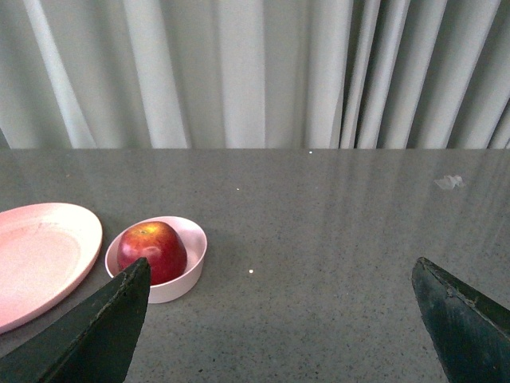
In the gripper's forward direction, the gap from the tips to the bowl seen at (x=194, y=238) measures two hundred fifty-nine millimetres.
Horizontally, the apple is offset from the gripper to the left.
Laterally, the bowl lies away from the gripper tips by ninety millimetres left.
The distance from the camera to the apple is three hundred fifty-two millimetres.
